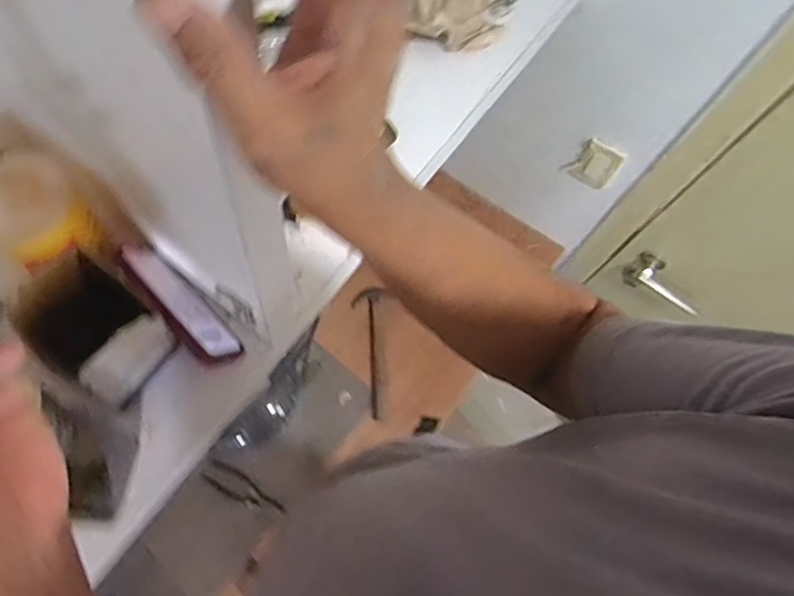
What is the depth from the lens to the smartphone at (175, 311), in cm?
65.4
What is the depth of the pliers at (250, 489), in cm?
134.0
